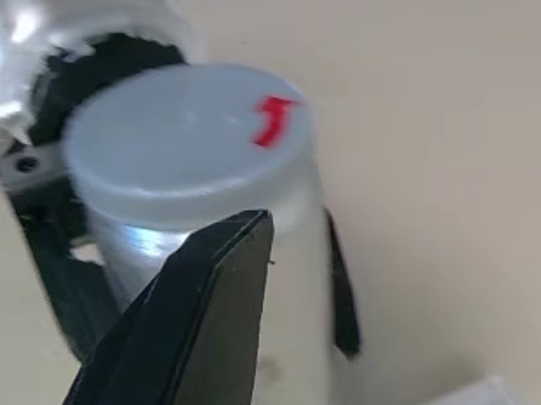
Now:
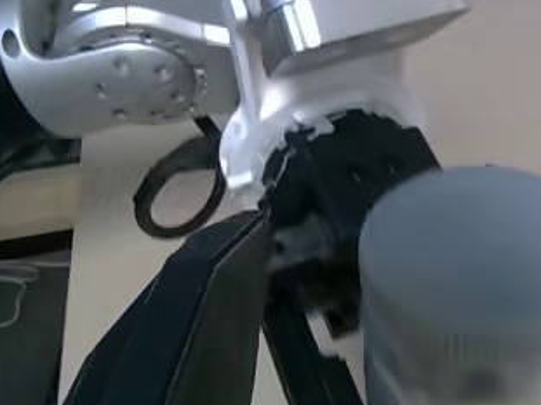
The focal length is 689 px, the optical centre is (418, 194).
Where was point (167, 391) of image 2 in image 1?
on the gripper
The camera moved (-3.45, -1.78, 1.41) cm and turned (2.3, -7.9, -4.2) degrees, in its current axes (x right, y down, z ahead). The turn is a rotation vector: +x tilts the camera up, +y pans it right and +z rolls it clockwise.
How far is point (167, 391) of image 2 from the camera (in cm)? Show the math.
Same point in image 1: it moves with the camera, so can't triangulate
Depth ≈ 7.8 cm
